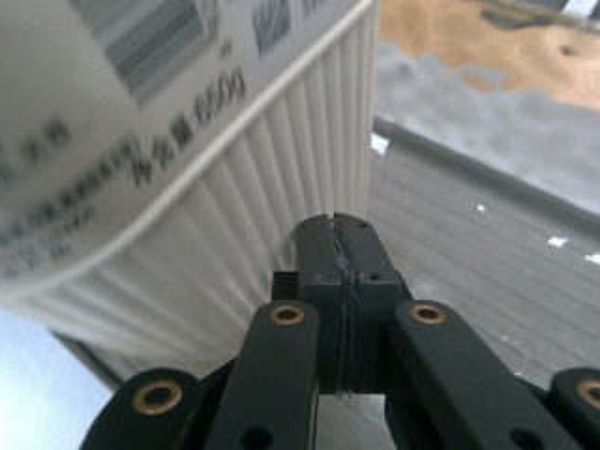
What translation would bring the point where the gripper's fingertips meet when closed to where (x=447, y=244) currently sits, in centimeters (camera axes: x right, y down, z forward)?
(5.4, 0.2, 5.8)

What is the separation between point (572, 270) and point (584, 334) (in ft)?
0.081

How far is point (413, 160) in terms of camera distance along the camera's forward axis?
19.0 cm

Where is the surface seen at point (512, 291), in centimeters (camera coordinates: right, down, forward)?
(8.3, 2.6, 15.9)

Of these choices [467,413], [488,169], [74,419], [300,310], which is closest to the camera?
[467,413]

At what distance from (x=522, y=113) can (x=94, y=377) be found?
0.644 ft

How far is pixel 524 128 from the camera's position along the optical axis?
15.8 centimetres

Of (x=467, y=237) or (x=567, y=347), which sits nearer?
(x=567, y=347)

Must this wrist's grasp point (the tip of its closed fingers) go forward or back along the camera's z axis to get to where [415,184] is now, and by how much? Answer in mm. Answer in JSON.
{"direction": "forward", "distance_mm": 72}

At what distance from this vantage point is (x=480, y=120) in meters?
0.168

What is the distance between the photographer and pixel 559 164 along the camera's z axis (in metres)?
0.161

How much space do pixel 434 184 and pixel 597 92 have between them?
0.068 m

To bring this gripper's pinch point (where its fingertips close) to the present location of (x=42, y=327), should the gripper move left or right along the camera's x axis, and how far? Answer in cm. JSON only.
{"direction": "left", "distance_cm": 12.0}

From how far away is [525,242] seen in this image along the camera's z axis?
166mm

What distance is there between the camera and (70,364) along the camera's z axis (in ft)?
0.545

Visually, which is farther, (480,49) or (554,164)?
(554,164)

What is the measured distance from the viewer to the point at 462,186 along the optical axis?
18.1 centimetres

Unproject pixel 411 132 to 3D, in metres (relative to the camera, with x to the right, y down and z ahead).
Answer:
(0.053, -0.045, 0.196)

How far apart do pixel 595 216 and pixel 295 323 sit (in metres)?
0.158

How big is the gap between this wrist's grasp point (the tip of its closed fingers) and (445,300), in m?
0.072

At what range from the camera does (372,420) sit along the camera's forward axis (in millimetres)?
144

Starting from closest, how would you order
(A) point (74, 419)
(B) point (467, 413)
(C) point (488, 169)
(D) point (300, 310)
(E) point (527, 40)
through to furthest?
1. (B) point (467, 413)
2. (D) point (300, 310)
3. (E) point (527, 40)
4. (A) point (74, 419)
5. (C) point (488, 169)

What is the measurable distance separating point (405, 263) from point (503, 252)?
0.129 ft

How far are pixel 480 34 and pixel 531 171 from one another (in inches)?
2.58

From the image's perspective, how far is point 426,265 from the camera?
167mm

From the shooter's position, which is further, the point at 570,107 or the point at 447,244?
the point at 447,244

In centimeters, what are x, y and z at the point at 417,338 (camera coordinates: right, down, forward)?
(1.8, 1.8, 6.4)
